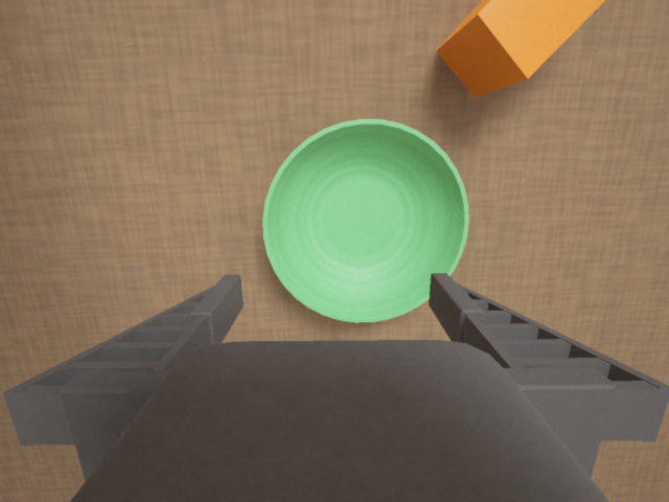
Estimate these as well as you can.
Which has the larger distance to the camera, the spot at 635,192 or the block at 510,40? -> spot at 635,192
How far does the bowl at 365,220 sit from the spot at 184,64 in cm? Number only. -> 18.0
Depth estimate for the bowl at 365,220, please. (Unit: cm) Number only. -> 28.2
What's the depth of the spot at 457,118 in this frame in cm? Number only. -> 26.7
Tell me the distance from the viewpoint to the spot at 340,195. (Unit: cm) Number only. -> 27.5
When you look at this photo, can you tell me which of the two, the spot at 184,64 or the spot at 72,298, is positioned farther away from the camera that took it? -> spot at 72,298
Give the depth of the spot at 557,97 relative to the camera. (Unit: cm) Number only. -> 26.7
